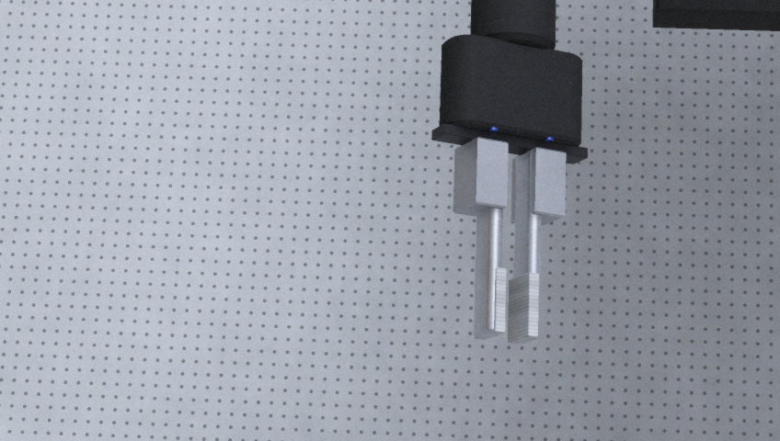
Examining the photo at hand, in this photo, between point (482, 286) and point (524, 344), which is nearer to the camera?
point (482, 286)

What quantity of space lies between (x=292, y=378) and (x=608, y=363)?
0.867ft

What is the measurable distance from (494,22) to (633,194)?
740 mm

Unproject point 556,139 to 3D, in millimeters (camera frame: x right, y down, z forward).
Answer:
(89, -44, 1212)

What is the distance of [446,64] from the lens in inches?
47.42

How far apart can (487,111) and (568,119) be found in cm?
4.9

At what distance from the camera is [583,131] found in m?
1.944

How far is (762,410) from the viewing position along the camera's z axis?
1876 mm

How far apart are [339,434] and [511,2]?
745mm

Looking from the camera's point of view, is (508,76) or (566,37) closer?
(508,76)

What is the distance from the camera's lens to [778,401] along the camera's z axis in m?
1.877

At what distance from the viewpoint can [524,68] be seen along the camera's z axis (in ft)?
3.966

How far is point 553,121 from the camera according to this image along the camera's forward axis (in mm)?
1210

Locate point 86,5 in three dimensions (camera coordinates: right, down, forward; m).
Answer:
(-0.268, -0.190, 1.993)

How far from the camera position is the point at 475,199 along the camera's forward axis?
1183mm

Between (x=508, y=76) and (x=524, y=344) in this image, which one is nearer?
(x=508, y=76)

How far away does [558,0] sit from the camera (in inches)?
77.80

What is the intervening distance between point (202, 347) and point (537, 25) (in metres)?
0.768

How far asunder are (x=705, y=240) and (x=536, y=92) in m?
0.736

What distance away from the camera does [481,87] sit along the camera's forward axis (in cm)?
119.4

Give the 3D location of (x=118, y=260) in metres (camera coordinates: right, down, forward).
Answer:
(-0.232, 0.034, 1.931)
